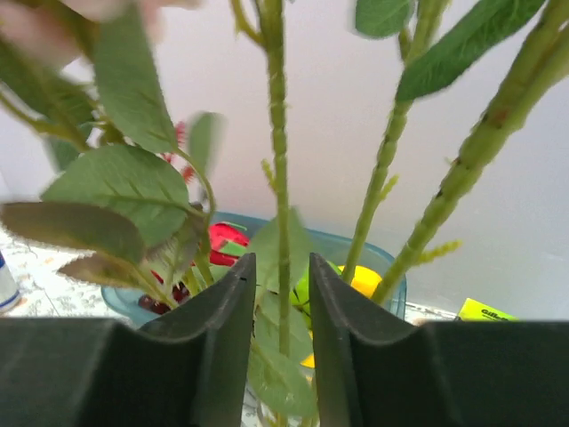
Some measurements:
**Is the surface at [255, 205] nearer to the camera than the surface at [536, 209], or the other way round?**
surface at [536, 209]

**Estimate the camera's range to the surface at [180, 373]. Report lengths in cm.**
5.0

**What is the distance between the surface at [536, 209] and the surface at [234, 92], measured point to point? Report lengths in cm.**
42.7

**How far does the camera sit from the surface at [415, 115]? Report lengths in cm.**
43.4

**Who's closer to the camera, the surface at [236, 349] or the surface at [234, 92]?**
surface at [236, 349]

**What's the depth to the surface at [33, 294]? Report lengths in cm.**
52.9

